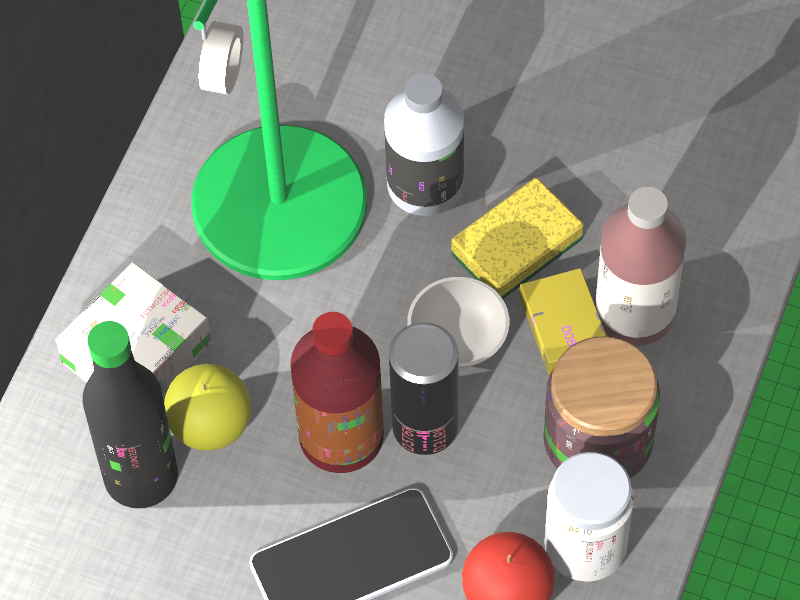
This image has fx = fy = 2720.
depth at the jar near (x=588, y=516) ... 2.03m
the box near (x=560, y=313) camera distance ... 2.22m
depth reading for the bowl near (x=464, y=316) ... 2.24m
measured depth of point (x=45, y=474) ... 2.18m
